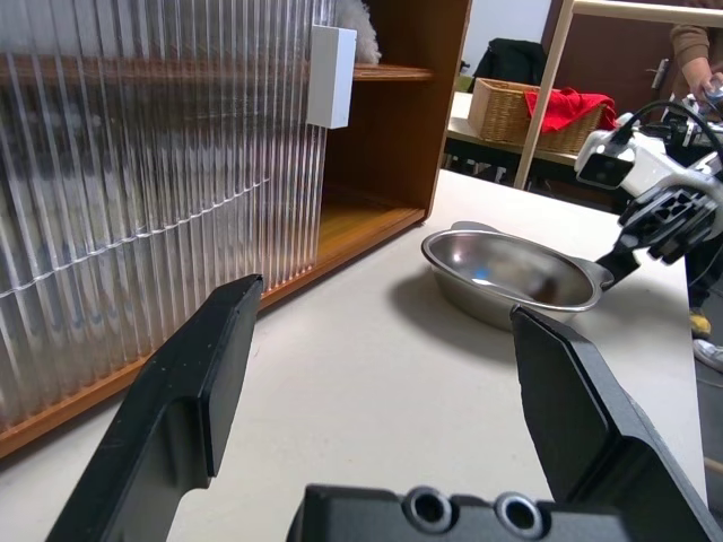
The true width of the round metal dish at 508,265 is 12.8 centimeters.
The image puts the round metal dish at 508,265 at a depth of 41.1 centimeters.
